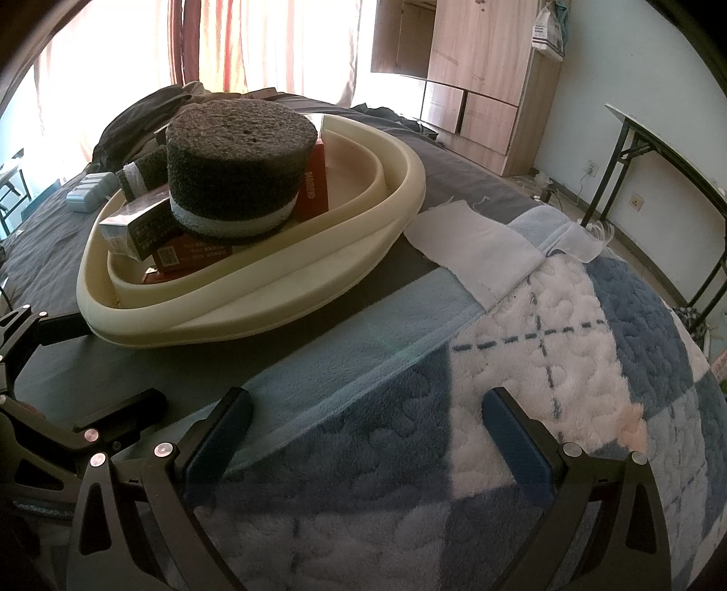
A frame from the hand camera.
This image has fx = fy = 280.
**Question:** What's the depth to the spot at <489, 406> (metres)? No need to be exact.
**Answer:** Estimated at 0.08 metres.

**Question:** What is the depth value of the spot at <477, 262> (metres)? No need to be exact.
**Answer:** Depth: 0.12 metres.

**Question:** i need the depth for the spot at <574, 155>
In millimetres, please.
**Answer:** 1072 millimetres, roughly.

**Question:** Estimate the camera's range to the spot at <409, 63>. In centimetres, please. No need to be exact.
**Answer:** Estimated at 127 centimetres.

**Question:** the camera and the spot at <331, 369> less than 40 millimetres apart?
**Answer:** no

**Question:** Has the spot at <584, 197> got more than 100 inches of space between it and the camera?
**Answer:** no

